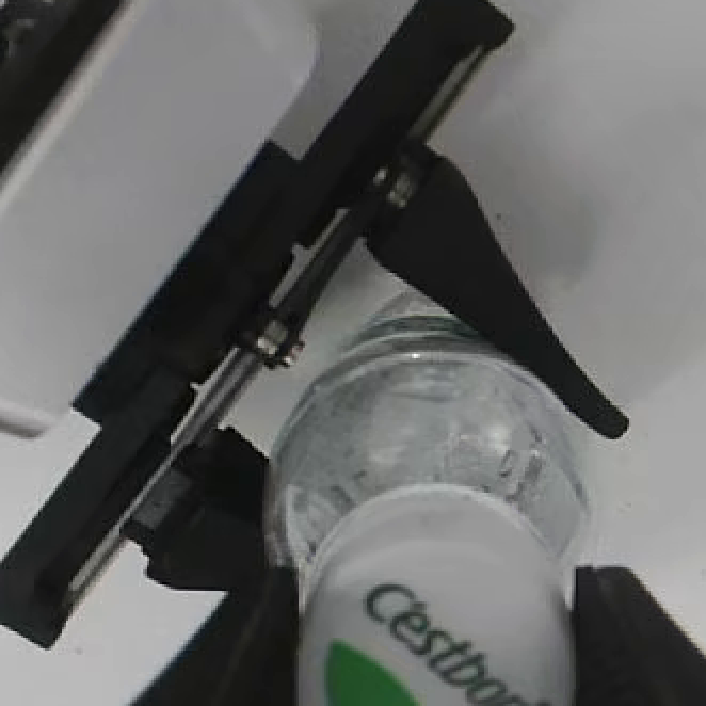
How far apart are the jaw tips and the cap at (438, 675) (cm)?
0.7 centimetres
